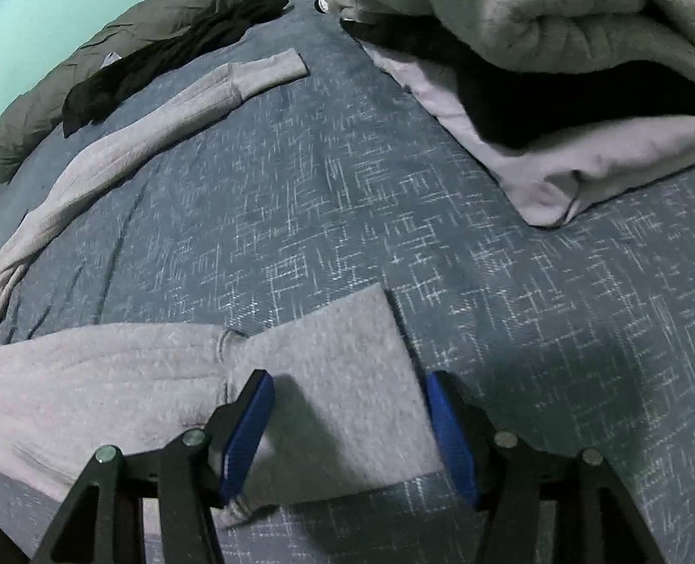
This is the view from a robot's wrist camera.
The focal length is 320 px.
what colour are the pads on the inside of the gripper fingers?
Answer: The pads are blue.
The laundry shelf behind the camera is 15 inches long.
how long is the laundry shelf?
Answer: The laundry shelf is 15 inches long.
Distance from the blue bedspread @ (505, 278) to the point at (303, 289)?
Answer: 9.5 cm
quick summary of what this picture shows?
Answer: A two-fingered gripper is over a grey garment lying on a patterned cloth surface, with more clothes or fabric around it.
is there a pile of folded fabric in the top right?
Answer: Yes, there is.
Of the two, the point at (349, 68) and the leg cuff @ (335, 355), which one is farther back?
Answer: the point at (349, 68)
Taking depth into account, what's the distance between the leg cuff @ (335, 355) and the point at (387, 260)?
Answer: 5.3 cm
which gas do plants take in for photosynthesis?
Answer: Plants take in carbon dioxide.
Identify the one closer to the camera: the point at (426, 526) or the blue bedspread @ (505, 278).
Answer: the point at (426, 526)
